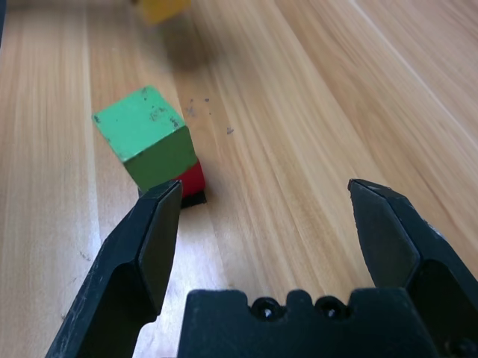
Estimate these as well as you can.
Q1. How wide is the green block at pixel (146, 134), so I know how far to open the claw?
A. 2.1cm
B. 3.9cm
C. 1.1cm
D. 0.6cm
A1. B

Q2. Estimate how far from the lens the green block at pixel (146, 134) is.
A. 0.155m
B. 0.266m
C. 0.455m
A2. A

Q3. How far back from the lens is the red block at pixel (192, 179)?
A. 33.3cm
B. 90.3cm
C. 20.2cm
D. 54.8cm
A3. C

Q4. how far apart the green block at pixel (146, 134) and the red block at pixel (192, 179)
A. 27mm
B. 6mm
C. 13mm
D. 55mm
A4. D

